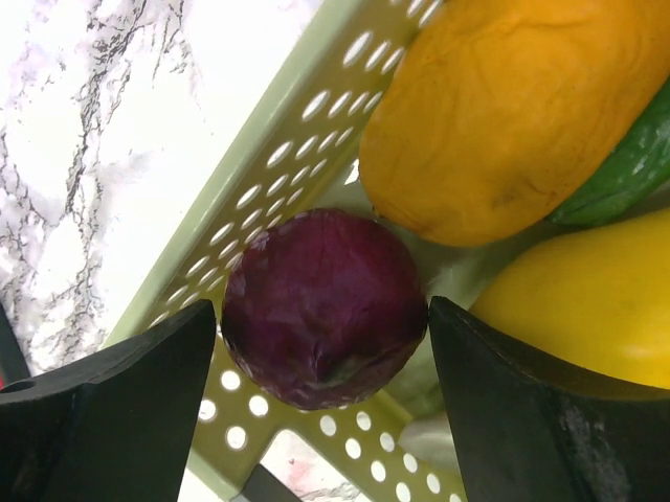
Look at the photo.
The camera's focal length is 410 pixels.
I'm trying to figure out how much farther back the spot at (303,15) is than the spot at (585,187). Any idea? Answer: approx. 36 mm
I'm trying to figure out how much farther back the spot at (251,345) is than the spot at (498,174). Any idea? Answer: approx. 35 mm
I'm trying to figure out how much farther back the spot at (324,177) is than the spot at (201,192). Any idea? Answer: approx. 65 mm
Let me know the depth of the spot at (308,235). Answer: approx. 134 mm
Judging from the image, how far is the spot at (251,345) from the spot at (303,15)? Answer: approx. 121 mm
